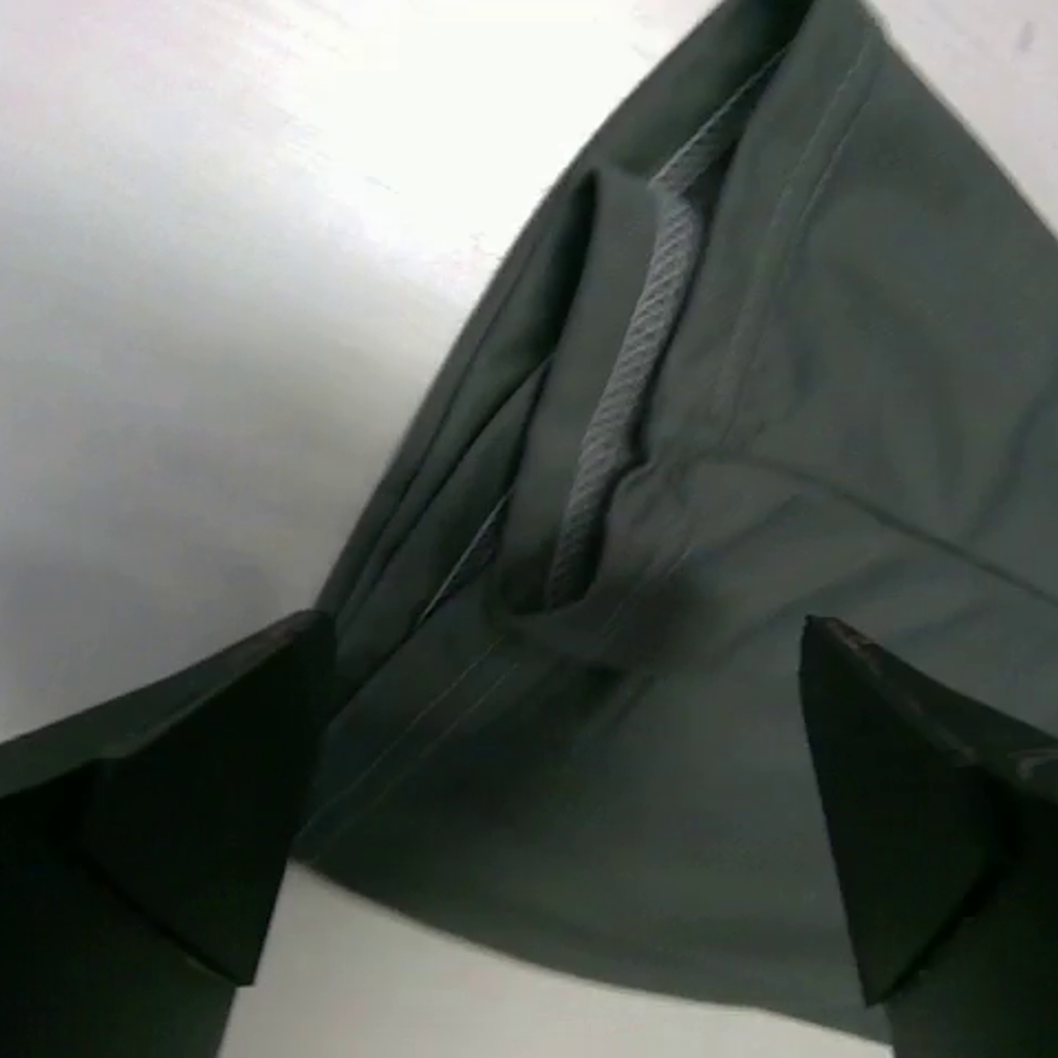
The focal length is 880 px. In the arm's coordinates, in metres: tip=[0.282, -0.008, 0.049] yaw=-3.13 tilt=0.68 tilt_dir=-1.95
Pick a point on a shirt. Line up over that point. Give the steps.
Shirt: at (854, 441)
Spot straight below the gripper: (517, 562)
Gap right in the image ≈ 0.079 m
Gap up in the image ≈ 0.022 m
Image right, in the arm's axes = (cos(yaw), sin(yaw)) = (cos(-3.13), sin(-3.13)) = (-1.000, -0.012)
Image up, in the arm's axes = (-sin(yaw), cos(yaw)) = (0.012, -1.000)
Move = gap right × image right + gap up × image up = 0.079 × (-1.000, -0.012) + 0.022 × (0.012, -1.000) = (-0.079, -0.023) m
New position = tip + move = (0.282, -0.008) + (-0.079, -0.023) = (0.203, -0.031) m
Length of the move = √((-0.079)² + (-0.023)²) = 0.082 m
Lined up to begin with (within 0.02 m)? 0.082 ≥ 0.02, so no
